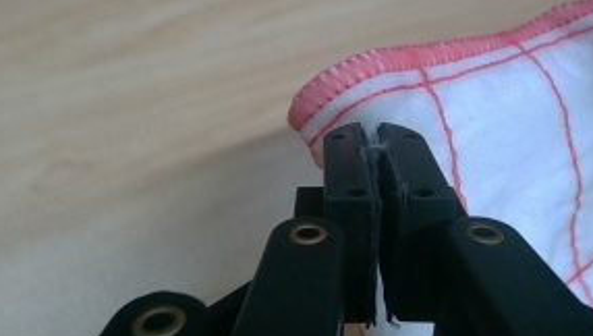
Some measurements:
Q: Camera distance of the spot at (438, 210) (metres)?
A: 0.08
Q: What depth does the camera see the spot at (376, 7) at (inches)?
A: 10
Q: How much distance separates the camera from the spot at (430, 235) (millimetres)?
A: 76
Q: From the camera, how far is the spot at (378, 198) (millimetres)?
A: 84
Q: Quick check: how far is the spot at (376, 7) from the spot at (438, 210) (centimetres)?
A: 20
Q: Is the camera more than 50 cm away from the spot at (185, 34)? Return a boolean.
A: false
